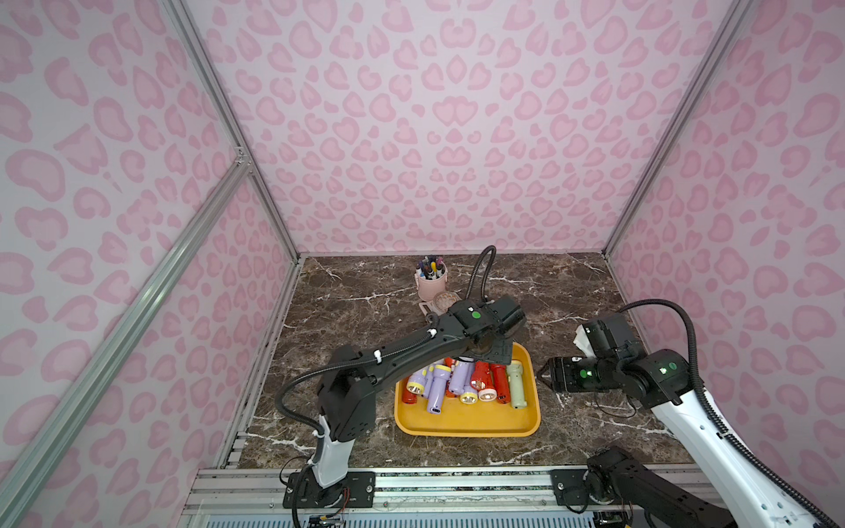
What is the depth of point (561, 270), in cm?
117.4
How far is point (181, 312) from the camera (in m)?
0.738
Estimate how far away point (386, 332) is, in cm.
102.2
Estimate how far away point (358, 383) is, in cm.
45.7
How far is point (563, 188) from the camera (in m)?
1.070
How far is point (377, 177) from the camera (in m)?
1.037
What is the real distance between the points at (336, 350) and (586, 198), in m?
0.961
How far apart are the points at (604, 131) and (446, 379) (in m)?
0.817
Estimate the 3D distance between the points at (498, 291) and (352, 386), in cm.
74.9
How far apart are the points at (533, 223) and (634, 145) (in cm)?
36.6
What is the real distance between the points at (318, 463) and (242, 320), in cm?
55.7
